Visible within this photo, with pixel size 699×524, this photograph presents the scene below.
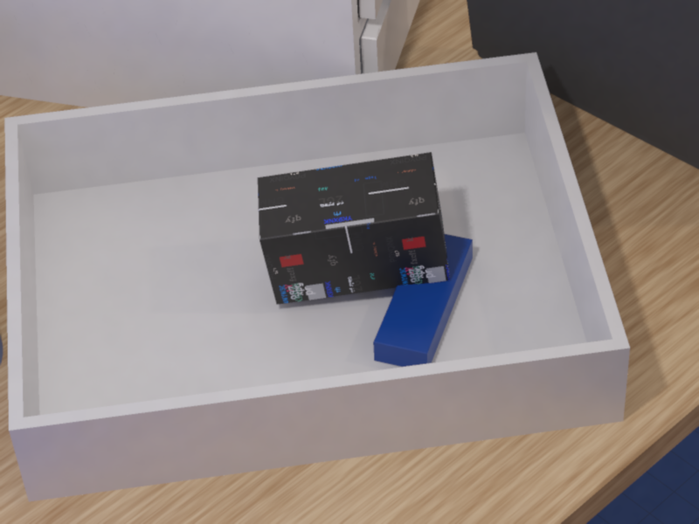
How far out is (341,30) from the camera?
55.27 inches

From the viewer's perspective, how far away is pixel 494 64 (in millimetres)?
1428

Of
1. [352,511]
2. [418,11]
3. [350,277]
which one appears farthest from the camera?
[418,11]

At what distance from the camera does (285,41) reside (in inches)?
56.13

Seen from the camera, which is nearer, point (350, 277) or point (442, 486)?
point (442, 486)

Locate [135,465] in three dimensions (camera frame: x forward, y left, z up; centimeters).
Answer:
(124.6, 14.0, -13.3)

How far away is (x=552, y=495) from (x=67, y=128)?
45.8 cm

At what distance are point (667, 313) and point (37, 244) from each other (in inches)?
18.33

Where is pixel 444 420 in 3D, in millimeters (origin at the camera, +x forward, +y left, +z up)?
(1256, -62, -105)

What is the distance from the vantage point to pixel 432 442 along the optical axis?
1271 millimetres

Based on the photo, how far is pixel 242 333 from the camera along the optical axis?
134.9cm

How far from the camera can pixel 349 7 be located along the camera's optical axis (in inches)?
54.59

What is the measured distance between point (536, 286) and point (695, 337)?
11.8 cm

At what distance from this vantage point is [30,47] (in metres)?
1.497

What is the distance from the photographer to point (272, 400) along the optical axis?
1218 mm

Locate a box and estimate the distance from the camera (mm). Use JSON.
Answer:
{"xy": [352, 228], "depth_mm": 1301}

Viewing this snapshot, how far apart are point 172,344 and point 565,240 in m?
0.289

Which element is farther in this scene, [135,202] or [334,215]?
[135,202]
